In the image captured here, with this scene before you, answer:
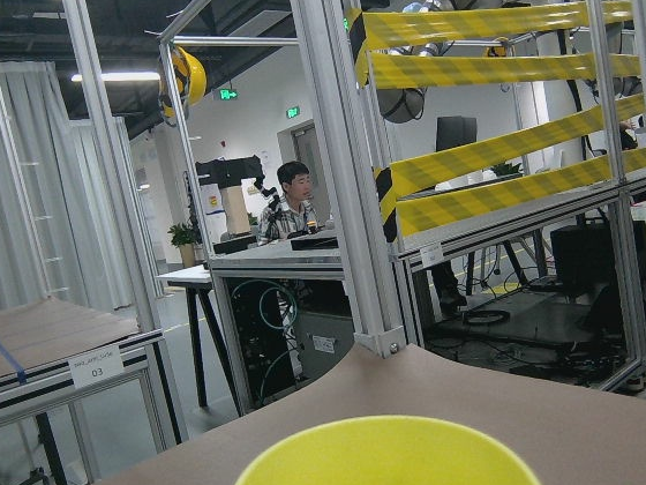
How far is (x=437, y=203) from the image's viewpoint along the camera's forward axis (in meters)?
1.455

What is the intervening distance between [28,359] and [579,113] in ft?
6.081

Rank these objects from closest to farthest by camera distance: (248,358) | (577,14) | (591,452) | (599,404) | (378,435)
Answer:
(378,435) < (591,452) < (599,404) < (577,14) < (248,358)

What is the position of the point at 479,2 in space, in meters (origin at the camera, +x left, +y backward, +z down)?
(-0.524, -1.789, -0.803)

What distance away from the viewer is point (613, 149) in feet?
6.458

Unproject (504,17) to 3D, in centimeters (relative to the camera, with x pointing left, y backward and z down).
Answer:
(-56.9, -166.7, -70.3)

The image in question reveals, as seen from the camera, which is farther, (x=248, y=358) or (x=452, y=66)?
(x=248, y=358)

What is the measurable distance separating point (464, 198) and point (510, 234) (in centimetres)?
20.8

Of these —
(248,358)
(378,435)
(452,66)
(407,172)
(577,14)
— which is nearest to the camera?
(378,435)

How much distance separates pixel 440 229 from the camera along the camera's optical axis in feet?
4.791

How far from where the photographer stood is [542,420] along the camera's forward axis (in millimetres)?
309

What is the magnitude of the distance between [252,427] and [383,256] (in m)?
0.171

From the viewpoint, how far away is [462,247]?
4.814 ft

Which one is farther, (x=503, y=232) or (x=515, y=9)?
(x=515, y=9)

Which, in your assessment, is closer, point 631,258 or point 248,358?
point 631,258

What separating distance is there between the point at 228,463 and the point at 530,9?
1.834 metres

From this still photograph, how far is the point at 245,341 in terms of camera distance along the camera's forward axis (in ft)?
7.788

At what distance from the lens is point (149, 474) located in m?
0.350

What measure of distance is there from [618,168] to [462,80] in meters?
0.864

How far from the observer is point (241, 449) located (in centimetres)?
35.7

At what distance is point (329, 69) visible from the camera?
43.1cm

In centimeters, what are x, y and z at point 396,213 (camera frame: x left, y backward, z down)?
(-18.4, -133.5, -7.4)

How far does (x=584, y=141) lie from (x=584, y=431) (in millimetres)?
2006
